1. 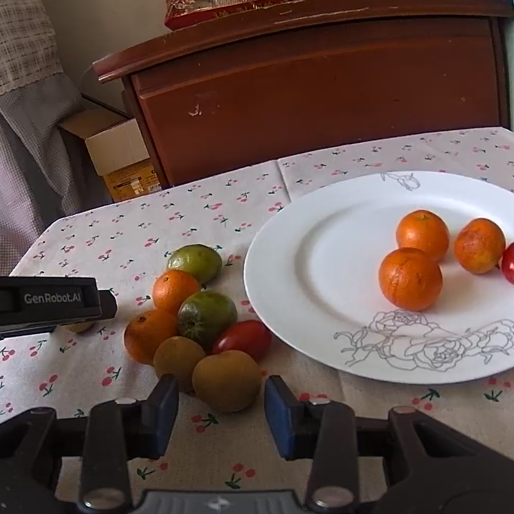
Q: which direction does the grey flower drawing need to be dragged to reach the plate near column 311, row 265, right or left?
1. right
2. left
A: 2.
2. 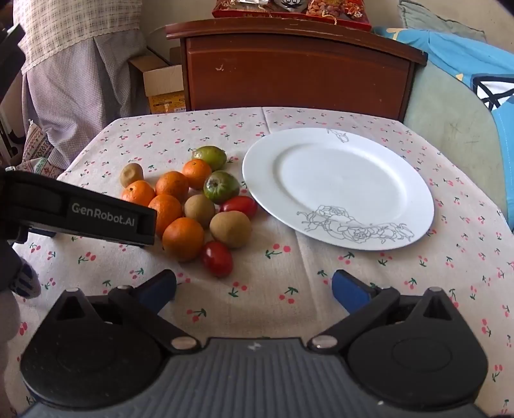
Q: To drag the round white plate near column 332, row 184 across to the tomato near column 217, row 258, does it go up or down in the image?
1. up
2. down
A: 2.
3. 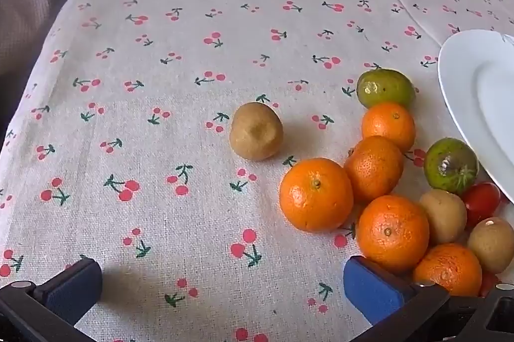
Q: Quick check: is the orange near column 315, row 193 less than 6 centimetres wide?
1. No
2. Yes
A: 2.
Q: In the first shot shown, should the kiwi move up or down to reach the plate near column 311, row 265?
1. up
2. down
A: 1.
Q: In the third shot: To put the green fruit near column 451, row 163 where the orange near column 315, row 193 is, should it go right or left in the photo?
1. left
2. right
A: 1.
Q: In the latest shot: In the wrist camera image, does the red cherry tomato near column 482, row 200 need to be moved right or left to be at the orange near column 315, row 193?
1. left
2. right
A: 1.
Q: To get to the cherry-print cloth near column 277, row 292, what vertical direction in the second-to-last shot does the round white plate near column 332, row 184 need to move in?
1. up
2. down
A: 2.
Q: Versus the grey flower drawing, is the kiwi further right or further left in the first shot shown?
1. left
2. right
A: 1.
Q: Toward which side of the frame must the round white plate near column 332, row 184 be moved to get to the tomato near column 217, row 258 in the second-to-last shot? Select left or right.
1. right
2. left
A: 2.
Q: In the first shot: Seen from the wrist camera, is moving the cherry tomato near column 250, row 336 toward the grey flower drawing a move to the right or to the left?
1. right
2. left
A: 1.
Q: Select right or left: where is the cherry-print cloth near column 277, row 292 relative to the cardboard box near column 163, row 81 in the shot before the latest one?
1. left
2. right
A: 2.
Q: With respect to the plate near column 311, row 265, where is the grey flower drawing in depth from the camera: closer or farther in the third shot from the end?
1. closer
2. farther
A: 1.
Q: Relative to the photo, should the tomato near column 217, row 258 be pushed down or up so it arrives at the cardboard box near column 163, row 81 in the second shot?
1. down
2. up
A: 2.
